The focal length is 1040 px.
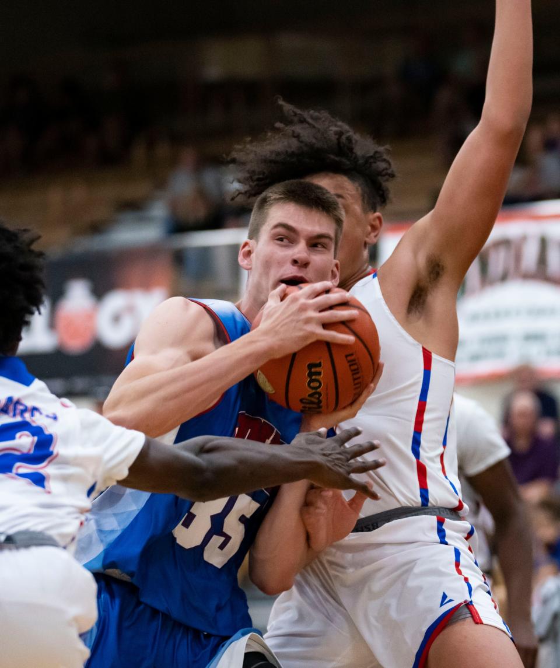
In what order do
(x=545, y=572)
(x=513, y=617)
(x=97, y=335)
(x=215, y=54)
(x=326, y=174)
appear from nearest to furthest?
(x=326, y=174)
(x=513, y=617)
(x=545, y=572)
(x=97, y=335)
(x=215, y=54)

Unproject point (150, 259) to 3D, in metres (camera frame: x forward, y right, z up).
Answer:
(12.15, -1.51, 0.87)

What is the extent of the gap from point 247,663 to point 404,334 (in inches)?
47.5

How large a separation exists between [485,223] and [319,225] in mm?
563

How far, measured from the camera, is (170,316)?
344 cm

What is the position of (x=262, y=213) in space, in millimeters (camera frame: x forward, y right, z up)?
(3723, -64, 431)

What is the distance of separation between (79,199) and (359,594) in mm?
13168

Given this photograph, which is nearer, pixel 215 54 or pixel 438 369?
pixel 438 369

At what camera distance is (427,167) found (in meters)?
14.3

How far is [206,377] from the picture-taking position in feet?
10.3

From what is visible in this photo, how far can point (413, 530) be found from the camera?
3.54 metres

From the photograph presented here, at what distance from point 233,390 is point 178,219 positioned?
380 inches

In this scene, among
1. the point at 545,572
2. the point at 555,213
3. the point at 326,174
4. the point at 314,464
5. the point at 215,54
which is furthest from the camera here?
the point at 215,54

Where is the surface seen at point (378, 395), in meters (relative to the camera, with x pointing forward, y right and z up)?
(3.61, 0.34, -0.21)

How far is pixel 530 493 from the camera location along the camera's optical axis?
8.57 m

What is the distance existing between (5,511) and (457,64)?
1387 cm

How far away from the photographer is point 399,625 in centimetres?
350

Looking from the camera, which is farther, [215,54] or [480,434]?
[215,54]

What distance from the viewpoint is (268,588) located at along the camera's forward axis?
368 cm

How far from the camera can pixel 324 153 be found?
13.5 ft

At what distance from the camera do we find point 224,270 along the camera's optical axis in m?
11.5

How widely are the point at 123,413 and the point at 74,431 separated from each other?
0.49 meters

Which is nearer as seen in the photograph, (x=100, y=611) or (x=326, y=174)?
(x=100, y=611)
